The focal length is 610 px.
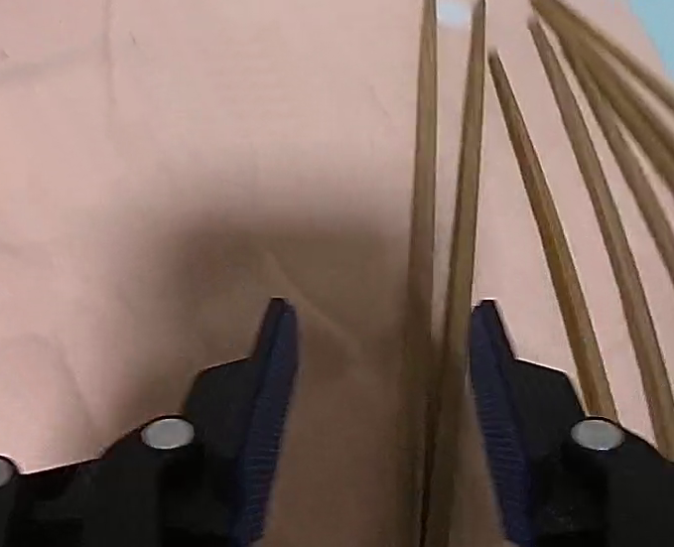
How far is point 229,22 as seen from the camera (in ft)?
0.802

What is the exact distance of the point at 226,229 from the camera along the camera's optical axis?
0.637 feet

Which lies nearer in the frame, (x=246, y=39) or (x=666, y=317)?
(x=666, y=317)

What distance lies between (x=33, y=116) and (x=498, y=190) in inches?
6.98

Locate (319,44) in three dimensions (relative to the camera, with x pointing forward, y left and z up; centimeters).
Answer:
(24.1, 0.8, 9.4)

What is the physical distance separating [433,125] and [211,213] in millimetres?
88

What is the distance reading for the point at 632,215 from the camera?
0.674ft

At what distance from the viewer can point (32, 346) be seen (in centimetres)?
16.9

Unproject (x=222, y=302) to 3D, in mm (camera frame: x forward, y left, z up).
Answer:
(182, 34, -9)

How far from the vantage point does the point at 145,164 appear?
0.669 feet

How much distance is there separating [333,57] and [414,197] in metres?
0.075

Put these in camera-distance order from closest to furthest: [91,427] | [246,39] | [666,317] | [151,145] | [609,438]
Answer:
[609,438] < [91,427] < [666,317] < [151,145] < [246,39]

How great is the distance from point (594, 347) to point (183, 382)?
0.122m

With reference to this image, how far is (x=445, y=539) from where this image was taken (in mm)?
151

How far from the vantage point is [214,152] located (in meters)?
0.209

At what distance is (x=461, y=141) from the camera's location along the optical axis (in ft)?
0.717

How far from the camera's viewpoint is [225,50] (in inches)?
9.28

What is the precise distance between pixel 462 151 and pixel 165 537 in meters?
0.180

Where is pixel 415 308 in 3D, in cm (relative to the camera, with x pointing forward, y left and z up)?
(18.5, -2.4, -1.1)

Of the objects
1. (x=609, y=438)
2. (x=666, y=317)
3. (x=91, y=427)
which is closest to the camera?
(x=609, y=438)

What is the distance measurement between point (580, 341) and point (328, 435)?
0.082 meters

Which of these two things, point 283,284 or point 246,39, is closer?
point 283,284

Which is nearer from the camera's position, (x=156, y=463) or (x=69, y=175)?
(x=156, y=463)
